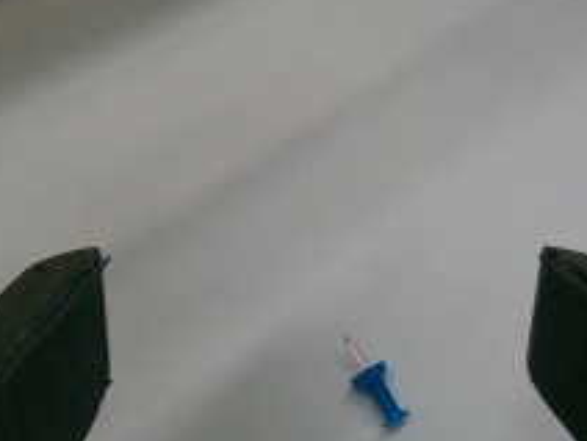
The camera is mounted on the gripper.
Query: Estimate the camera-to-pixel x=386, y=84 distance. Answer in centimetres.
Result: 19.8 centimeters.
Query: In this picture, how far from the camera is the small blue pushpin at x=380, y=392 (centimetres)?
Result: 13.5 centimeters.
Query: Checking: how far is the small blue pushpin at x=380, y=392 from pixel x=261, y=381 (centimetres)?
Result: 2.7 centimeters.
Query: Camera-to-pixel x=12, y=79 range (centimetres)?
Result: 18.9 centimeters.
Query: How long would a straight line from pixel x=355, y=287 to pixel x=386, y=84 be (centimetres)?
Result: 7.6 centimeters.
